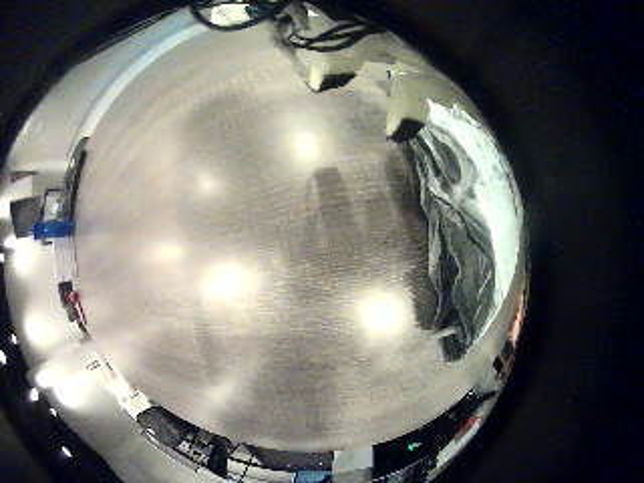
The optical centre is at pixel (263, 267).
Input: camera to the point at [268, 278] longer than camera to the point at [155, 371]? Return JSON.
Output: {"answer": false}
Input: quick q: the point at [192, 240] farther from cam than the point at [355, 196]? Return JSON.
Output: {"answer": true}
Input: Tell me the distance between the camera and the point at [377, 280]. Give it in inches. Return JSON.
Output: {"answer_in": 3.3}
